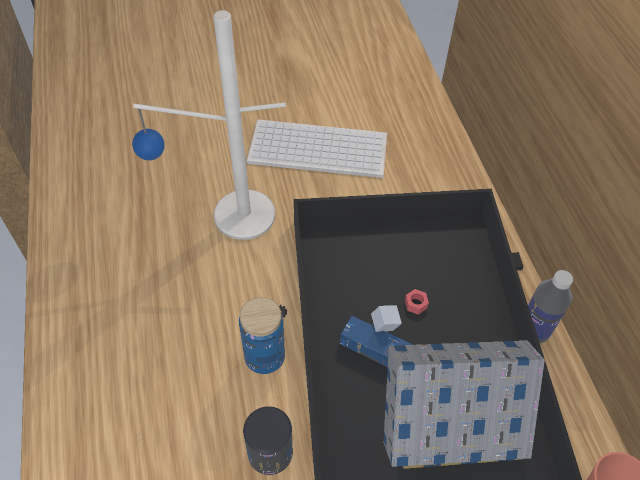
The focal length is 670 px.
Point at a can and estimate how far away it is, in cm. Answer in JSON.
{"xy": [268, 440], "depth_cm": 100.4}
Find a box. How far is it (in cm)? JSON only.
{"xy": [461, 402], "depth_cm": 97.4}
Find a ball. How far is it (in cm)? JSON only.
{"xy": [148, 144], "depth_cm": 118.1}
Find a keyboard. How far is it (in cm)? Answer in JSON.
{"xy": [318, 148], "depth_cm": 149.0}
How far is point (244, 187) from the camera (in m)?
1.305
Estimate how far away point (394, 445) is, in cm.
98.4
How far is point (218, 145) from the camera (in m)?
1.513
